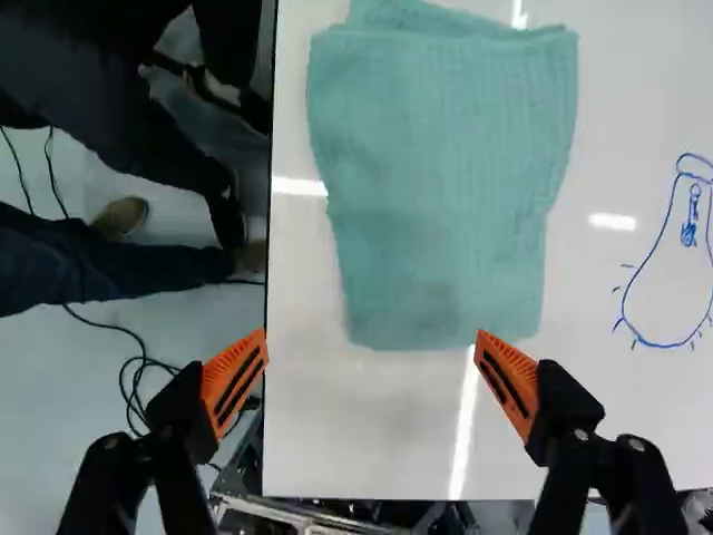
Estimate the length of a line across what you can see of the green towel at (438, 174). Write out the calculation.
Physical size: about 17.8 cm
Opposite edges: (321, 174), (563, 174)
Size in the image = 563 - 321 = 242 px
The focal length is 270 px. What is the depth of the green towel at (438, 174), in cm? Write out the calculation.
Depth = focal length * physical size / size in the image = 270 * 17.8 / 242 = 19.9 cm
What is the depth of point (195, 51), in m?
0.86
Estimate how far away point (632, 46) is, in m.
0.20
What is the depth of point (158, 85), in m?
0.87
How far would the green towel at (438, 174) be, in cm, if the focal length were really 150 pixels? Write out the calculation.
Depth = focal length * physical size / size in the image = 150 * 17.8 / 242 = 11.0 cm
